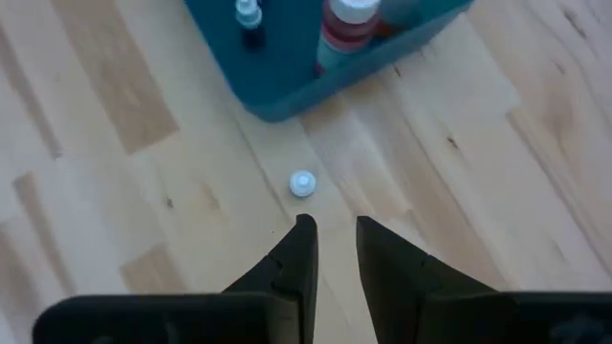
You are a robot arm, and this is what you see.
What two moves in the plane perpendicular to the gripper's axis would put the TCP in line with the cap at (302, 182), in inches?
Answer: You'd move 0.5 inches to the left and 0.8 inches down.
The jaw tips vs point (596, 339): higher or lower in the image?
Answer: In the image, the jaw tips appear higher than point (596, 339).
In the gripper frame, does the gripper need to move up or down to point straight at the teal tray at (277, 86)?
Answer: Move the gripper up.
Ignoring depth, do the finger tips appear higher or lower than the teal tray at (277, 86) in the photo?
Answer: In the photo, the finger tips appear lower than the teal tray at (277, 86).
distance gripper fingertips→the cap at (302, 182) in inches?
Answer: 3.8 inches away.
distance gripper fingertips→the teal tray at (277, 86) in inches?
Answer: 6.9 inches away.
